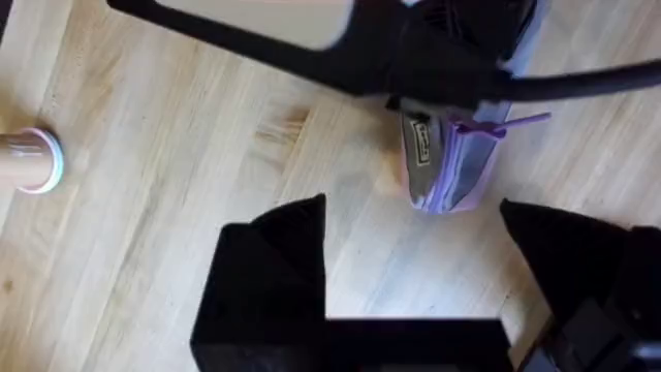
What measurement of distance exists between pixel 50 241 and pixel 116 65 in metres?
0.238

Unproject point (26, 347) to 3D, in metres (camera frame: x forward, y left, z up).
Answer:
(0.495, 0.396, -0.207)

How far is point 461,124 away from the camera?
0.258m

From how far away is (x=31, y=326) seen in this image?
49.2 cm

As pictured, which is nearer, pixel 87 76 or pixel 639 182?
pixel 639 182

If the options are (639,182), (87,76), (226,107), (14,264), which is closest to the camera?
(639,182)

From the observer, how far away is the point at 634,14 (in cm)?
31.2

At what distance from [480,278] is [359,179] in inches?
5.83

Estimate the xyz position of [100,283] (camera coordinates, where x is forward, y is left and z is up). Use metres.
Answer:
(0.461, 0.278, -0.115)

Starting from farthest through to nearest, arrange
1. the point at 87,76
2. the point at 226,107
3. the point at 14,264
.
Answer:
1. the point at 14,264
2. the point at 87,76
3. the point at 226,107

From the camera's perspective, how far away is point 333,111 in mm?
378

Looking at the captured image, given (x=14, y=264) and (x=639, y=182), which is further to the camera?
(x=14, y=264)

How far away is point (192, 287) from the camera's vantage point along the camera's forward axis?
0.430 meters

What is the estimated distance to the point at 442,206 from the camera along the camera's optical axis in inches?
11.99

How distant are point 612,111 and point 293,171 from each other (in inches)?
11.46

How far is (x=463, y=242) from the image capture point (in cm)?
35.7

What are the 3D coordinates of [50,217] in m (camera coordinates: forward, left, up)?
(0.475, 0.350, -0.035)

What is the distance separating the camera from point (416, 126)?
30.2cm

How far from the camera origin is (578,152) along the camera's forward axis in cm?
32.8

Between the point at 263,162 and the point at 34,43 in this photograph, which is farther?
the point at 34,43

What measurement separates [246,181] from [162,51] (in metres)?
0.175

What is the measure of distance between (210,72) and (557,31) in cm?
33.7

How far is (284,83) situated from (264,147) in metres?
0.069
